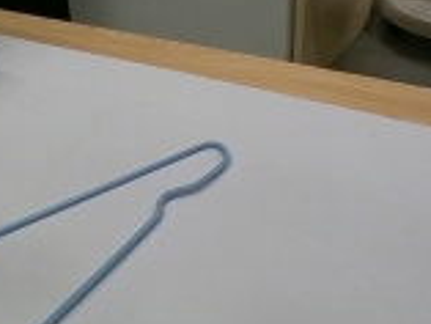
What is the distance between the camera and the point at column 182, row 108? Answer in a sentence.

I'd estimate 47.2 cm.

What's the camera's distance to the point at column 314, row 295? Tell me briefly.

30.7 cm from the camera.

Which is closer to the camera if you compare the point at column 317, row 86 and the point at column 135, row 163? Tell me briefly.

the point at column 135, row 163

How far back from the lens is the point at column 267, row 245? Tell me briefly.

Around 33.9 cm.

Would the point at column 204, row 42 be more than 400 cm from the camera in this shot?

no

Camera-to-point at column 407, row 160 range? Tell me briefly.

40.3 cm from the camera.

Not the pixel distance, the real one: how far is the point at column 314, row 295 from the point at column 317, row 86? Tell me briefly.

Somewhere around 24.9 cm.

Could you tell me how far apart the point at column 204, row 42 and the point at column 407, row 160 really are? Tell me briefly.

Somewhere around 135.4 cm.

